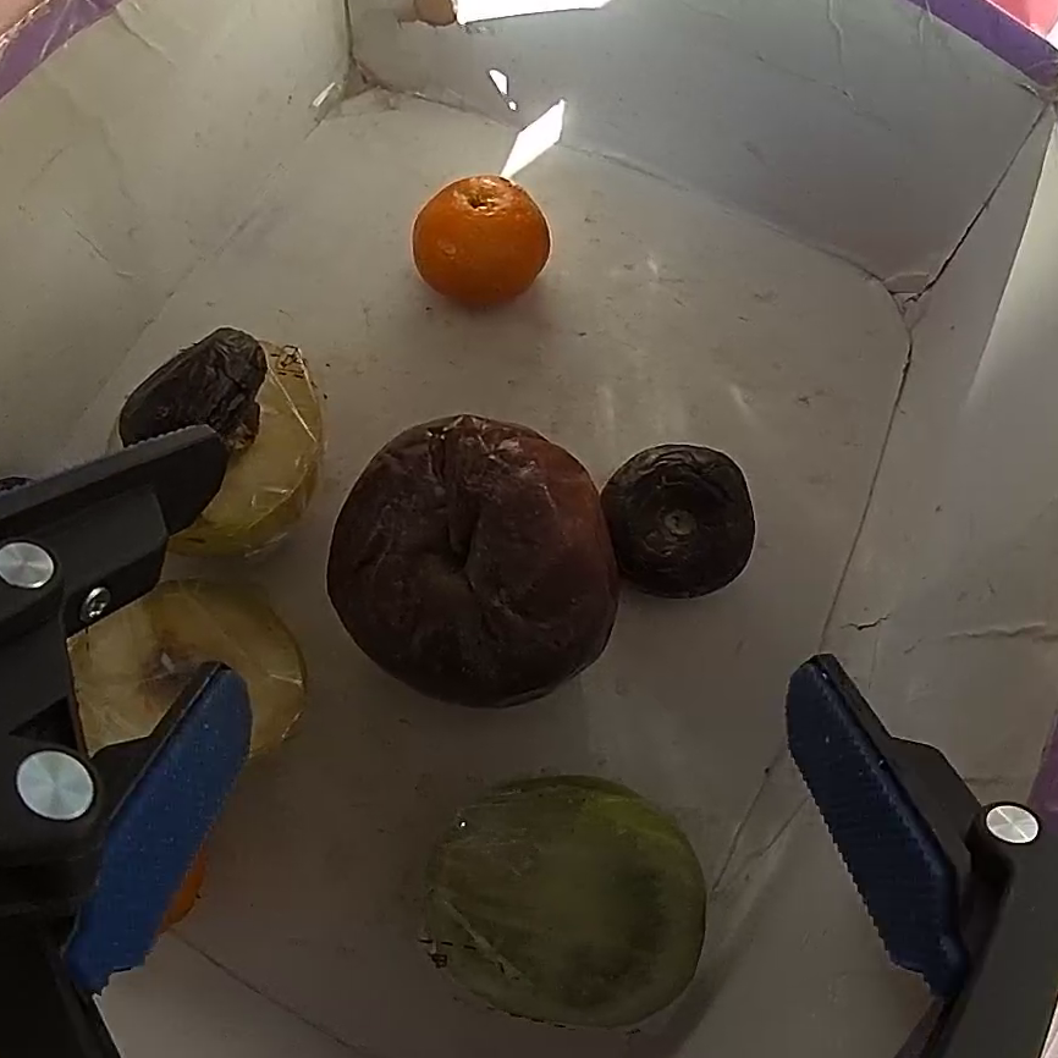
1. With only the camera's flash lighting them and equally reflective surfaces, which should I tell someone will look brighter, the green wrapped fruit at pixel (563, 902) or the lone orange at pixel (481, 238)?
the green wrapped fruit
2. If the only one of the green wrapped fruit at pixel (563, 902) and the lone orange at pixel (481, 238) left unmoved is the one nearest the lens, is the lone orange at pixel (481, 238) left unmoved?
no
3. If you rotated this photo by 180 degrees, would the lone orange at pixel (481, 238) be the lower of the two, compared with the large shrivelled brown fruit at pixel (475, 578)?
yes
